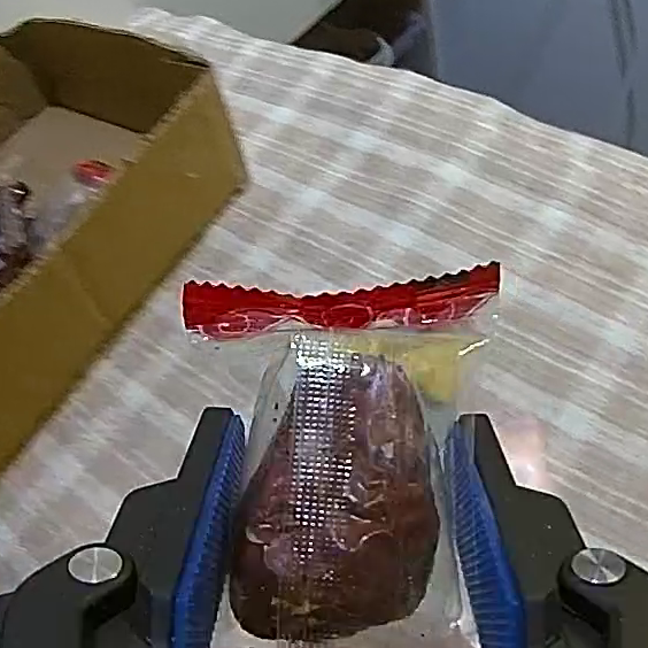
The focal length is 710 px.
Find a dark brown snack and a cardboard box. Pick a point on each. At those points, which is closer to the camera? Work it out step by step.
Dark brown snack: pixel (334, 534), depth ~ 9.2 cm
Cardboard box: pixel (54, 94), depth ~ 38.5 cm
Depths: 9.2 < 38.5
Closer to the camera: dark brown snack
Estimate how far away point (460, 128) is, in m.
0.319
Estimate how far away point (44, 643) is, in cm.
6.1
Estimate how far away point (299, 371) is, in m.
0.104
